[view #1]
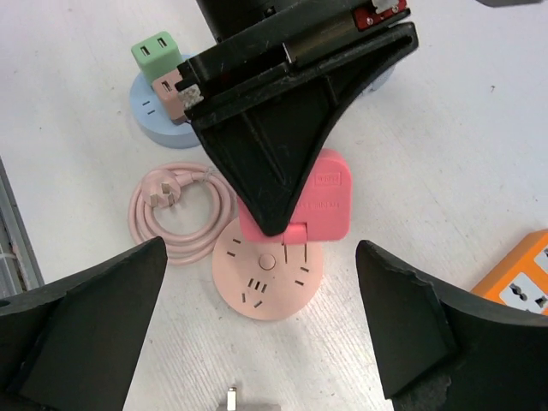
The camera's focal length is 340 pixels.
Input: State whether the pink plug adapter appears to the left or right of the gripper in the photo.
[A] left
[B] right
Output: [A]
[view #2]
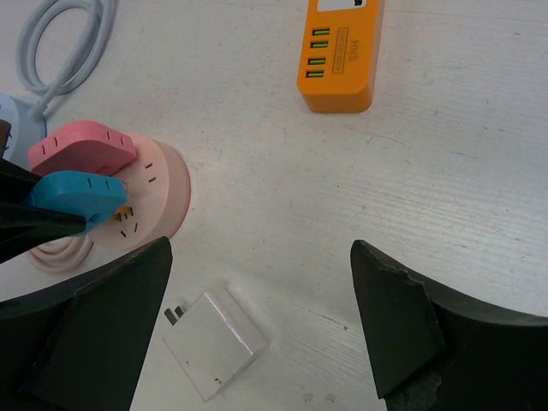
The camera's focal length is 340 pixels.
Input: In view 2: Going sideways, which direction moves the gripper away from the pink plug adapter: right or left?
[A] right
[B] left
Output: [A]
